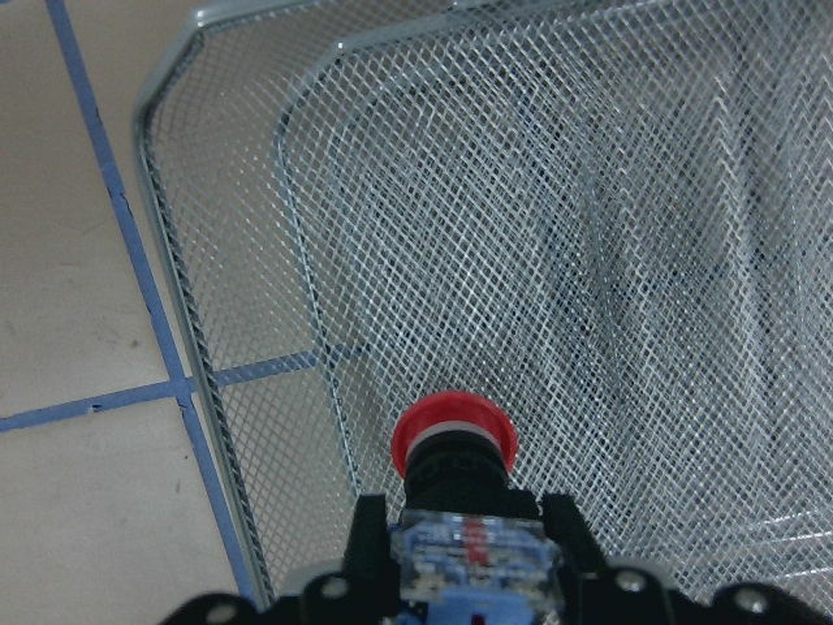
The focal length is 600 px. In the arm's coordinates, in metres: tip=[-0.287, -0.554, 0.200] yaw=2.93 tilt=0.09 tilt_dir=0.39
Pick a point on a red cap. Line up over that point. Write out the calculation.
Red cap: at (461, 409)
Where the gripper would land: (464, 386)
Offset right in the picture ≈ -0.001 m
Offset up in the picture ≈ 0.022 m (as if seen from straight overhead; perspective puts the point's pixel below the landing spot)
Picture right, in the arm's axes = (cos(yaw), sin(yaw)) = (cos(2.93), sin(2.93)) = (-0.978, 0.210)
Picture up, in the arm's axes = (-sin(yaw), cos(yaw)) = (-0.210, -0.978)
Move = offset right × picture right + offset up × picture up = -0.001 × (-0.978, 0.210) + 0.022 × (-0.210, -0.978) = (-0.004, -0.022) m
Goal = tip + move = (-0.287, -0.554) + (-0.004, -0.022) = (-0.291, -0.576) m
Length of the move = √((-0.004)² + (-0.022)²) = 0.022 m
Lined up before moving (within 0.02 m)? 0.022 ≥ 0.02, so no
